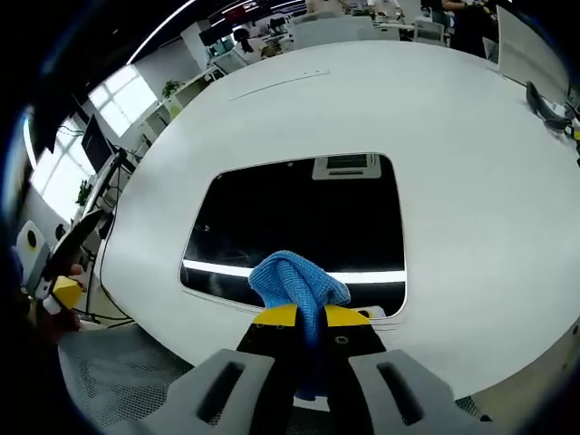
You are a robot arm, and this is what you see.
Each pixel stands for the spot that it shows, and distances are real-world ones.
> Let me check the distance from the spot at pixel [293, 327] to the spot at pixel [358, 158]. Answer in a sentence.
It comes to 6.8 in.
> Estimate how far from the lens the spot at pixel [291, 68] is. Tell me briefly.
Depth: 18.2 in.
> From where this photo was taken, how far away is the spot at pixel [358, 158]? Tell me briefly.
Looks like 7.5 in.
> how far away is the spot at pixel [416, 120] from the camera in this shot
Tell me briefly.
Roughly 8.1 in.
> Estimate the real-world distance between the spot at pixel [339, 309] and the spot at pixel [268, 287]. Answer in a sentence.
My estimate is 1.9 in.
